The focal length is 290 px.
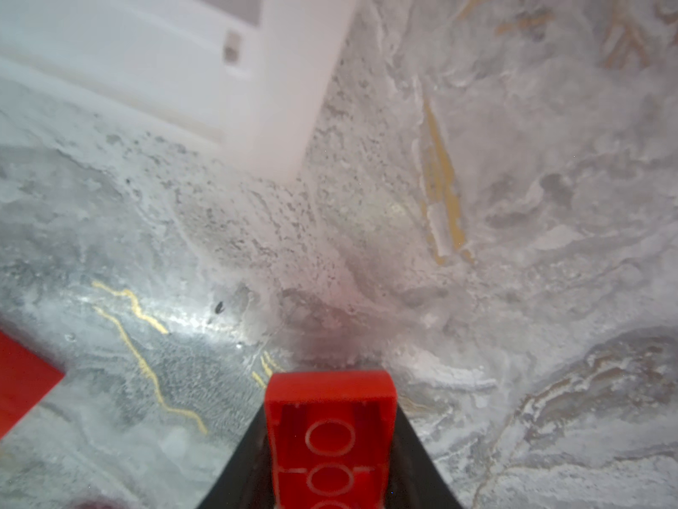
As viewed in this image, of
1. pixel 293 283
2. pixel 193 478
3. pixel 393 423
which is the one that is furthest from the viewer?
pixel 193 478

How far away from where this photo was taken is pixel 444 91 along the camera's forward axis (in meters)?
0.089

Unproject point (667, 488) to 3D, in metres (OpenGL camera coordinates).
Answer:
(0.183, -0.122, -0.167)

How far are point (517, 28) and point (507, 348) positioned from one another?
108 millimetres

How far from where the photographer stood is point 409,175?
96 millimetres

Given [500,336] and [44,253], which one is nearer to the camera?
[44,253]

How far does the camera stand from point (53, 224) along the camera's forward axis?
3.40 inches

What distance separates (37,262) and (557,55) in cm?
17.6

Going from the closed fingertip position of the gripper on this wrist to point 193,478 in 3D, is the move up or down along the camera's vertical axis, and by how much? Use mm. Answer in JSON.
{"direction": "down", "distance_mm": 43}

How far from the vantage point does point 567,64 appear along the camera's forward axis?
9.1 cm

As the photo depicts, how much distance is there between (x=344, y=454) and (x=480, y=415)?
0.282ft

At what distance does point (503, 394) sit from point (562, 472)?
0.215 ft

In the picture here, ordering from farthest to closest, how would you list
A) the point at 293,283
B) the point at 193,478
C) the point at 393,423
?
the point at 193,478 > the point at 293,283 > the point at 393,423

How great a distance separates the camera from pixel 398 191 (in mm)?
97

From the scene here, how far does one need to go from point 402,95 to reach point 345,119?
0.019 m

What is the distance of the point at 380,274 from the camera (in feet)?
0.346

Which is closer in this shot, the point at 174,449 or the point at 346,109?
the point at 346,109

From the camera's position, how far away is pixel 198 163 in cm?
8.6

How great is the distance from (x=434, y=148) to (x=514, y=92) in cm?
2.9

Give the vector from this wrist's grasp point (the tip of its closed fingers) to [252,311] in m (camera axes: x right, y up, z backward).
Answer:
(-0.028, 0.029, -0.009)

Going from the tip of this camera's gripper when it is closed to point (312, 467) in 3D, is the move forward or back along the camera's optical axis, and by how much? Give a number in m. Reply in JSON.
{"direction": "back", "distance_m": 0.018}

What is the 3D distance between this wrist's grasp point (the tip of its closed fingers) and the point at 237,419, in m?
0.046

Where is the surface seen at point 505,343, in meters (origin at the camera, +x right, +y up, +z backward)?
(0.069, -0.035, -0.122)

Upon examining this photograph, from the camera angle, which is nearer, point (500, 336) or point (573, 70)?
point (573, 70)

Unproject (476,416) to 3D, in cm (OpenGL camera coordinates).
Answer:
(6.2, -6.9, -13.3)

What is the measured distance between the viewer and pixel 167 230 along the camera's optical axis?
91 millimetres

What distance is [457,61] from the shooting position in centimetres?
8.7
